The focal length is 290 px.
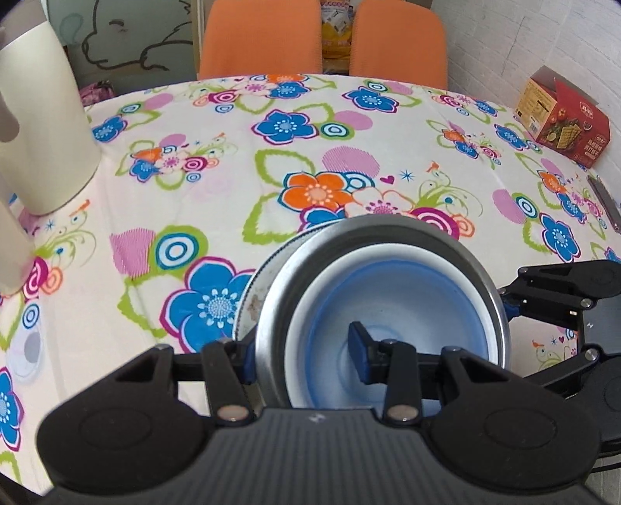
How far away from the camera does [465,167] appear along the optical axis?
13.13 inches

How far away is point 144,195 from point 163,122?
14.8 centimetres

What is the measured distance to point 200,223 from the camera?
236mm

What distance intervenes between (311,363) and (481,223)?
25.4 centimetres

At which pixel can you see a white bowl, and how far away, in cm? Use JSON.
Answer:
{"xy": [342, 264], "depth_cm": 12.8}

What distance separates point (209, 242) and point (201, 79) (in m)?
0.752

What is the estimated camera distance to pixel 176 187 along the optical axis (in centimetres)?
25.6

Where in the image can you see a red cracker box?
(562, 116)

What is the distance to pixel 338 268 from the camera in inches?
5.00

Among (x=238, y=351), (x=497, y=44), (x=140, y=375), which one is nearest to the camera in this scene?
(x=140, y=375)

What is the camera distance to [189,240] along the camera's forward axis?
22.5 centimetres

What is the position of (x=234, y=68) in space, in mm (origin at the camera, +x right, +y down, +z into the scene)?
(-257, -563, 698)

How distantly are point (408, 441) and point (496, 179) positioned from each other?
388 mm

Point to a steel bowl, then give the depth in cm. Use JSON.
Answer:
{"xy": [384, 237], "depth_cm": 13.9}

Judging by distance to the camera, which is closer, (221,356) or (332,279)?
(221,356)

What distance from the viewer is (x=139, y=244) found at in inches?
8.51

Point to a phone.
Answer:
(605, 198)

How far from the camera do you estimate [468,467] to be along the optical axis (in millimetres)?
39

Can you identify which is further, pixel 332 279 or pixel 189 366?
pixel 332 279

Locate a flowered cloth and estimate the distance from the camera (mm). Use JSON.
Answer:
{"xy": [310, 155], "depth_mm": 301}

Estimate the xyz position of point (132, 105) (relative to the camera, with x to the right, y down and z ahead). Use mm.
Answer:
(-306, -249, 348)

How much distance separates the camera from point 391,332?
0.151 m

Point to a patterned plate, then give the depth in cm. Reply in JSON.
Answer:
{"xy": [248, 299], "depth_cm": 14.6}
